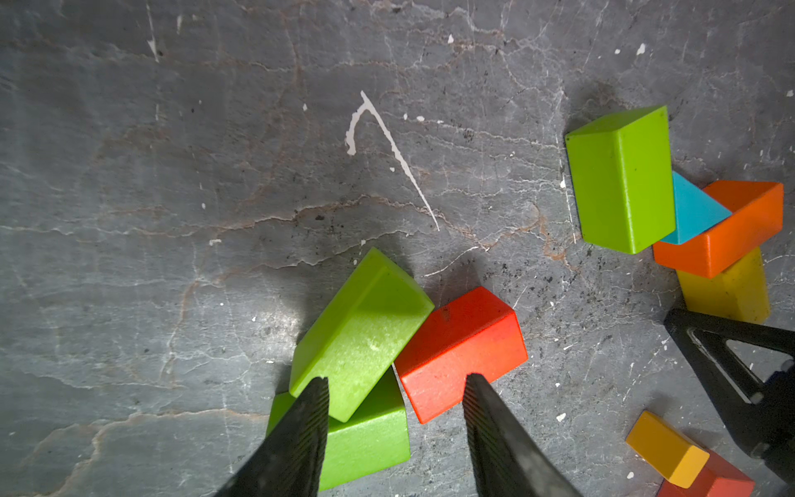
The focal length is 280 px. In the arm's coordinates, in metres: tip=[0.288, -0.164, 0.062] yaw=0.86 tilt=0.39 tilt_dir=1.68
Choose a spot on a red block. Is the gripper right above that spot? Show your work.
Red block: pixel (468, 338)
Where the gripper would land: (383, 360)
Gap right in the picture ≈ 0.039 m
Gap up in the picture ≈ 0.004 m
Picture right, in the arm's axes = (cos(yaw), sin(yaw)) = (cos(0.86), sin(0.86)) = (0.652, 0.758)
Picture up, in the arm's axes = (-sin(yaw), cos(yaw)) = (-0.758, 0.652)
Move = gap right × picture right + gap up × picture up = 0.039 × (0.652, 0.758) + 0.004 × (-0.758, 0.652) = (0.022, 0.032) m
Goal = tip + move = (0.288, -0.164) + (0.022, 0.032) = (0.310, -0.132) m
Length of the move = √(0.022² + 0.032²) = 0.039 m
Lined up (within 0.02 m)? 0.039 ≥ 0.02, so no
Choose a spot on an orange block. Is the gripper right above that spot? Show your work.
Orange block: pixel (716, 249)
Where the gripper would land: (383, 360)
Gap right in the picture ≈ 0.188 m
Gap up in the picture ≈ 0.033 m
Picture right, in the arm's axes = (cos(yaw), sin(yaw)) = (cos(0.86), sin(0.86)) = (0.652, 0.758)
Picture up, in the arm's axes = (-sin(yaw), cos(yaw)) = (-0.758, 0.652)
Move = gap right × picture right + gap up × picture up = 0.188 × (0.652, 0.758) + 0.033 × (-0.758, 0.652) = (0.098, 0.164) m
Goal = tip + move = (0.288, -0.164) + (0.098, 0.164) = (0.386, 0.000) m
Length of the move = √(0.098² + 0.164²) = 0.191 m
Lined up (within 0.02 m)? 0.191 ≥ 0.02, so no
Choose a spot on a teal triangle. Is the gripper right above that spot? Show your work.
Teal triangle: pixel (699, 211)
Where the gripper would land: (383, 360)
Gap right in the picture ≈ 0.167 m
Gap up in the picture ≈ 0.054 m
Picture right, in the arm's axes = (cos(yaw), sin(yaw)) = (cos(0.86), sin(0.86)) = (0.652, 0.758)
Picture up, in the arm's axes = (-sin(yaw), cos(yaw)) = (-0.758, 0.652)
Move = gap right × picture right + gap up × picture up = 0.167 × (0.652, 0.758) + 0.054 × (-0.758, 0.652) = (0.068, 0.162) m
Goal = tip + move = (0.288, -0.164) + (0.068, 0.162) = (0.356, -0.002) m
Length of the move = √(0.068² + 0.162²) = 0.176 m
Lined up (within 0.02 m)? 0.176 ≥ 0.02, so no
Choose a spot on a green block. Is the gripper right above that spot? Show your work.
Green block: pixel (619, 149)
Where the gripper would land: (383, 360)
Gap right in the picture ≈ 0.107 m
Gap up in the picture ≈ 0.081 m
Picture right, in the arm's axes = (cos(yaw), sin(yaw)) = (cos(0.86), sin(0.86)) = (0.652, 0.758)
Picture up, in the arm's axes = (-sin(yaw), cos(yaw)) = (-0.758, 0.652)
Move = gap right × picture right + gap up × picture up = 0.107 × (0.652, 0.758) + 0.081 × (-0.758, 0.652) = (0.008, 0.134) m
Goal = tip + move = (0.288, -0.164) + (0.008, 0.134) = (0.296, -0.030) m
Length of the move = √(0.008² + 0.134²) = 0.134 m
Lined up (within 0.02 m)? 0.134 ≥ 0.02, so no
